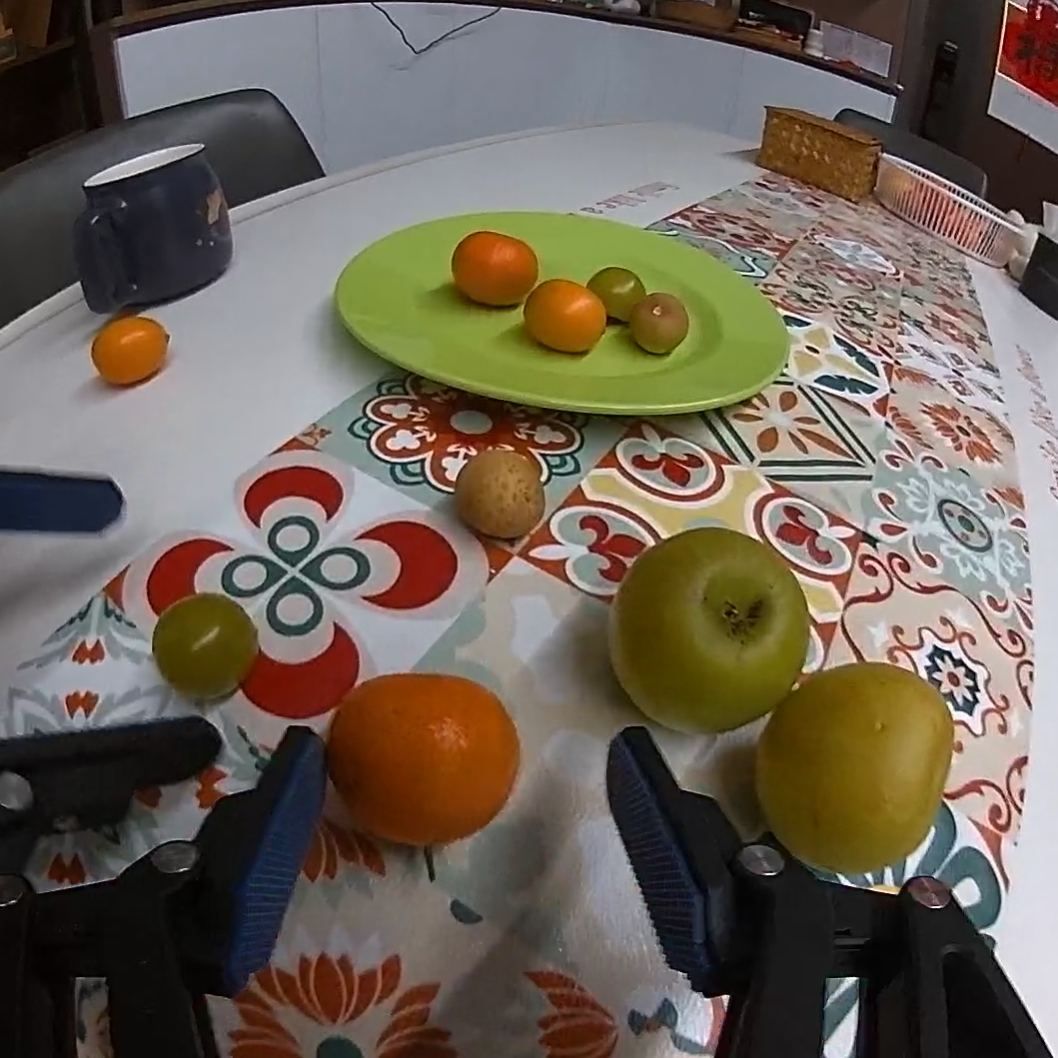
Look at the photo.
Q: Which arrow key, right or left, moves a cursor on this image from the brown fruit at x=501, y=496 toward the green apple?
[A] right [B] left
A: [A] right
Q: To bring the camera into contact with one of the yellow-green fruit at x=852, y=767 or the dark blue mug, which needs less travel?
[A] the dark blue mug [B] the yellow-green fruit
A: [B] the yellow-green fruit
Q: Suppose a depth-based mist overlay is applied to the picture. Which of the brown fruit at x=501, y=496 or the yellow-green fruit at x=852, y=767 would be hidden more by the mist?
[A] the brown fruit [B] the yellow-green fruit
A: [A] the brown fruit
Q: Hooking the dark blue mug and towing it rightward across the picture would take it which way, away from the centre or toward the centre?
[A] toward the centre [B] away from the centre
A: [A] toward the centre
Q: Printed on a clear overhead transparency and flipped over, which side of the dark blue mug would the brown fruit at x=501, y=496 show up on, left or right?
[A] left [B] right
A: [A] left
